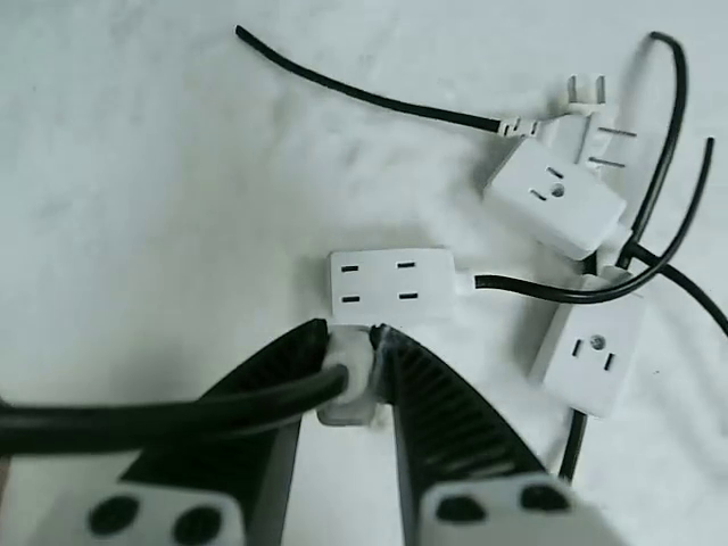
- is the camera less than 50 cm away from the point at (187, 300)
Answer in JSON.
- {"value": true}
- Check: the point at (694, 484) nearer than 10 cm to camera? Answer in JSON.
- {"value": false}
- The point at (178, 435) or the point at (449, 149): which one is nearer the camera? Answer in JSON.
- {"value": "point at (178, 435)"}
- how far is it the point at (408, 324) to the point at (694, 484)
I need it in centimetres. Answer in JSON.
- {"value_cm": 12.8}
